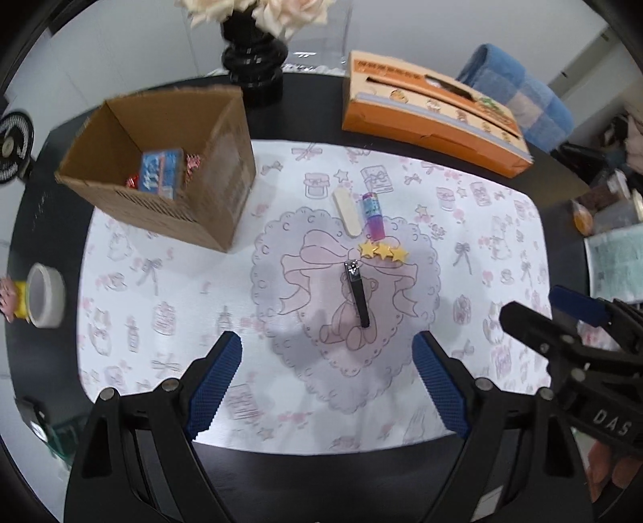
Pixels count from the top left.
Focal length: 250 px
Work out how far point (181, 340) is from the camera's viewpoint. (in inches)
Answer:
9.4 in
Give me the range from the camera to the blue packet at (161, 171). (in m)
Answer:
0.223 m
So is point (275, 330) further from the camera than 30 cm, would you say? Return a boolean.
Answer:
false
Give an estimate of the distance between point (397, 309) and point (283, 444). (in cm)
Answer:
21.3 cm
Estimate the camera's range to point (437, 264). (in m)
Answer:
0.298 m
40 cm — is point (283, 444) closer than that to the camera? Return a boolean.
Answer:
true
